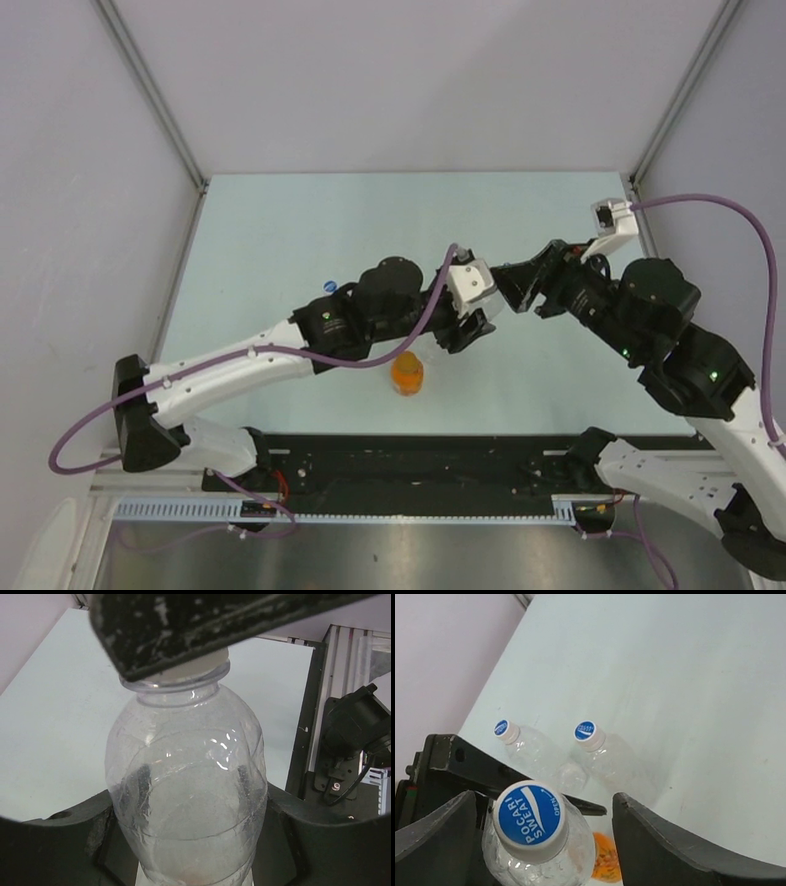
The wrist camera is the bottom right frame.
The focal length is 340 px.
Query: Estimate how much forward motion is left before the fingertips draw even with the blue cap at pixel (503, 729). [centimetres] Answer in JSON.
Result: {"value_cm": 24.8}
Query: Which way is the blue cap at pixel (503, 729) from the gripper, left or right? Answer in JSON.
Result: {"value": "left"}
